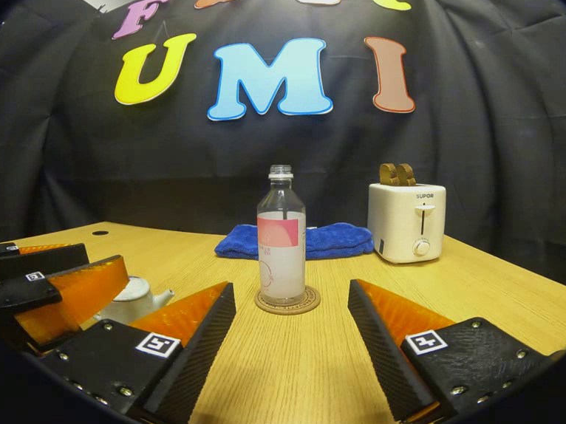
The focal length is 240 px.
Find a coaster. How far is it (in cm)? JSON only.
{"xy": [312, 298], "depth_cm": 27.3}
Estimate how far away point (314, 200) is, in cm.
64.4
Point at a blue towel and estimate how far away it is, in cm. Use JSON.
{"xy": [338, 240], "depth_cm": 46.3}
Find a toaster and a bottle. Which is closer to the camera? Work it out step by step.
Toaster: pixel (404, 207), depth ≈ 36.8 cm
Bottle: pixel (279, 210), depth ≈ 24.9 cm
Depths: 24.9 < 36.8
Answer: bottle
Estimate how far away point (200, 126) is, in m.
0.665
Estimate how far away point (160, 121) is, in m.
0.676
